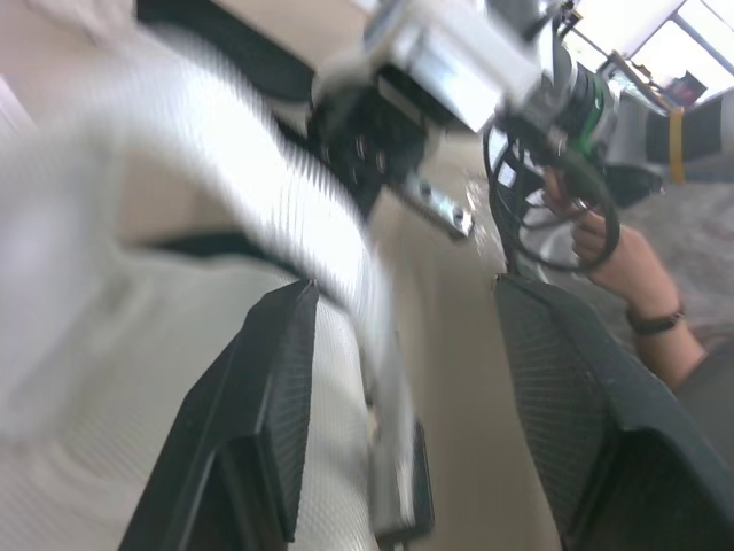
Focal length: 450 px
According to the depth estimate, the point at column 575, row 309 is 74 mm from the camera.
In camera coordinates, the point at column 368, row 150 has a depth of 180 mm.
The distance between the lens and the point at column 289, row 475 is 68 mm.
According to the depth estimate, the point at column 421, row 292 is 293 mm from the camera.
